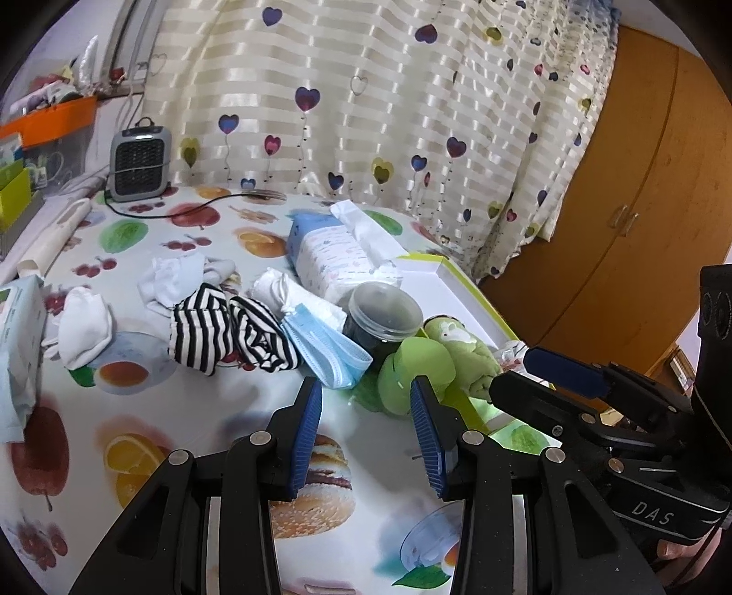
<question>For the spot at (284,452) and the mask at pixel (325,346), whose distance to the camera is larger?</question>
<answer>mask at pixel (325,346)</answer>
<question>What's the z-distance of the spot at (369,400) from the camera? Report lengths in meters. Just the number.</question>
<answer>0.24</answer>
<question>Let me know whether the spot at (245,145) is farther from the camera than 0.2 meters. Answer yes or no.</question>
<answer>Yes.</answer>
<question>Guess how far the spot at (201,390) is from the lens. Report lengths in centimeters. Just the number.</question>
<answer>19</answer>
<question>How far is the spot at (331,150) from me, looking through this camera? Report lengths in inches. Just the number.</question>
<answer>24</answer>
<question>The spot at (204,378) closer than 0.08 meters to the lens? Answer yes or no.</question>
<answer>No.</answer>
